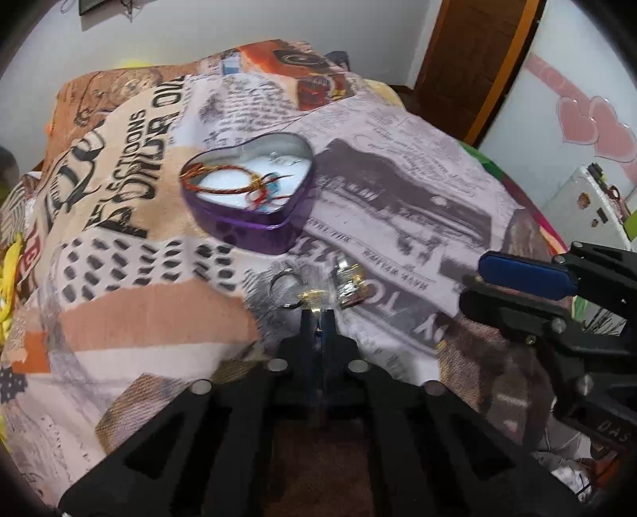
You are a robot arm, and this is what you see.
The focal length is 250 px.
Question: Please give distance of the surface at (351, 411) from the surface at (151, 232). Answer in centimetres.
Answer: about 15.9 cm

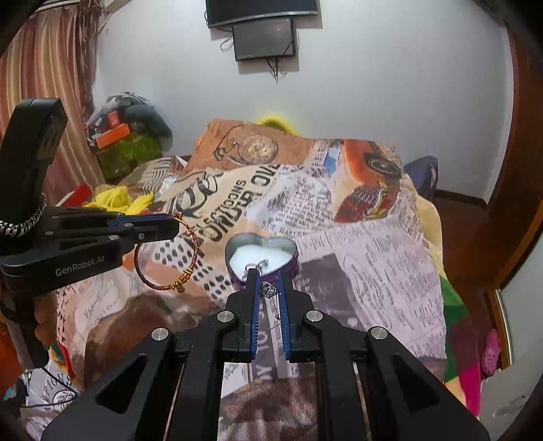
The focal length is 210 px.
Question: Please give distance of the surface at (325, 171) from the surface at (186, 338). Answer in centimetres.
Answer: about 61.8 cm

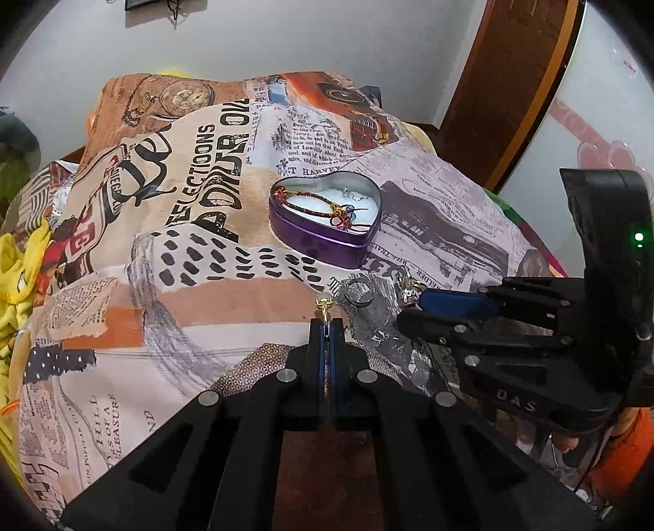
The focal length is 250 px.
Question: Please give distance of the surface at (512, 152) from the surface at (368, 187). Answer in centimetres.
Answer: about 113.2 cm

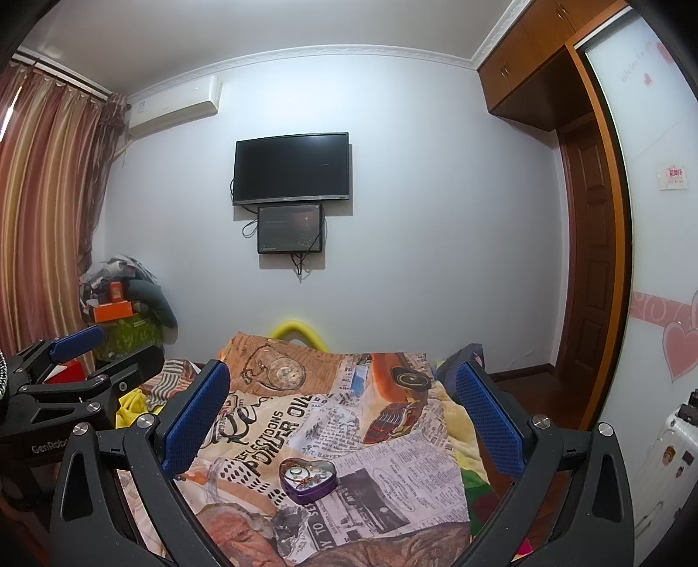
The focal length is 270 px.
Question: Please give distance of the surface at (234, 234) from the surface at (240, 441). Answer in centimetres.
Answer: about 140.0 cm

